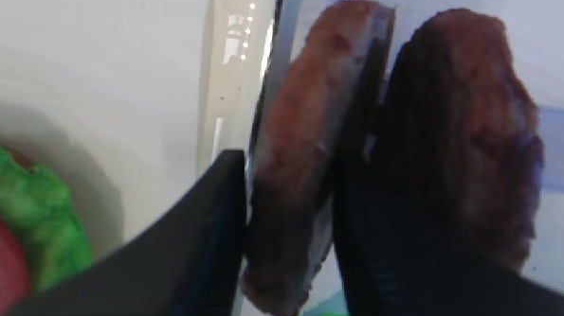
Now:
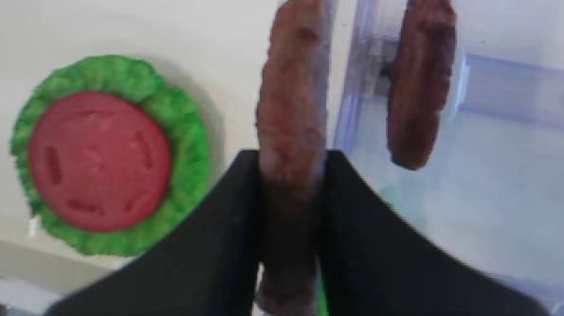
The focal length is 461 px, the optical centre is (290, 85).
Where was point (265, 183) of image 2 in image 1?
on the gripper
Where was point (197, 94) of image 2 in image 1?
[77, 159]
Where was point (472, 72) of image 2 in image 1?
hidden
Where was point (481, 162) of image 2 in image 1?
hidden
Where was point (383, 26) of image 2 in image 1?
hidden
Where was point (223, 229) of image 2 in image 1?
on the gripper
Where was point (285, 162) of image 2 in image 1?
moved
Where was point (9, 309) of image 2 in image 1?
out of view
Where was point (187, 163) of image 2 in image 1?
[61, 280]
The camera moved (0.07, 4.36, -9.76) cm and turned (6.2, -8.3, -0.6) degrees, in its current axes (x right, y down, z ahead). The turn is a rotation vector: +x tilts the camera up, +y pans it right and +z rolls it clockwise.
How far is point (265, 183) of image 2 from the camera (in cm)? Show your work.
In image 1: it moves with the camera, so can't triangulate
Estimated depth ≈ 10.4 cm
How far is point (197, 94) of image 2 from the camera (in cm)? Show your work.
In image 1: (77, 159)
Lens distortion: small
Without the rotation = (77, 159) rotated by (-6.2, 8.3, 0.6) degrees = (149, 204)
Shift in y = 204 - 94 = 110 px
Pixels from centre = 204 - 85 = 119 px
Depth = (focal length * move down - pixels from centre * move ahead) / shift = (461 * 4.36 - 119 * (-9.76)) / 110 = (2009.96 - (-1161.44)) / 110 = 3171.4 / 110 = 28.8 cm
